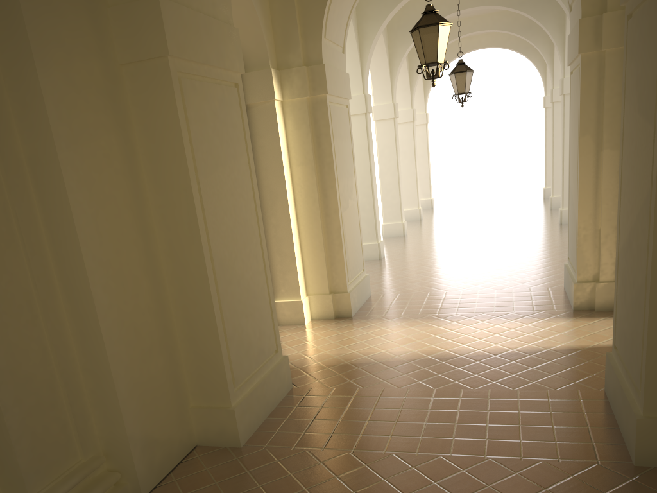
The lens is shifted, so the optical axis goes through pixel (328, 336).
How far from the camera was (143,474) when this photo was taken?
4904 mm

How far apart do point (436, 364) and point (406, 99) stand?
16.0 meters

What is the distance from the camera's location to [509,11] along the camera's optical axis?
18.6m

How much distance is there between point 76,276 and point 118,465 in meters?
1.65

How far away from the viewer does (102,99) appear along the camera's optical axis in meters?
4.49

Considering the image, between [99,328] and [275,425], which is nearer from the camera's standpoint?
[99,328]

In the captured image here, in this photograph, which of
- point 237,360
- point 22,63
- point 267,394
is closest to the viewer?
point 22,63

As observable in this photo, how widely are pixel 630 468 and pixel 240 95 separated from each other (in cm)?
506

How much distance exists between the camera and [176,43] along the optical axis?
15.2 ft

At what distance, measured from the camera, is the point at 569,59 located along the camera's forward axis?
28.1ft

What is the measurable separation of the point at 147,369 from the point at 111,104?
2232 mm

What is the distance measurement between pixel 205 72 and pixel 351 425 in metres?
3.66

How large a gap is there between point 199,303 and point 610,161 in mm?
6072

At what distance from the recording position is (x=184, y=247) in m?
5.11

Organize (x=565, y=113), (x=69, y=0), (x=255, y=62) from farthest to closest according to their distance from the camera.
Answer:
(x=565, y=113), (x=255, y=62), (x=69, y=0)

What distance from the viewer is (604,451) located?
4777mm

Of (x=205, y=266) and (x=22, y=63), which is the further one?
(x=205, y=266)

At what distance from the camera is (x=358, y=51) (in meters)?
13.1

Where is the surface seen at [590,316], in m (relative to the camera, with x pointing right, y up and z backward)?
(3.83, 0.28, -8.21)

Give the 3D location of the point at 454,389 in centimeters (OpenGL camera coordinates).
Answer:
(142, -60, -634)

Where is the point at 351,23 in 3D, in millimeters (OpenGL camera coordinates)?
(511, 7015, -12609)

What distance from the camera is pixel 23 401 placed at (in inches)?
162
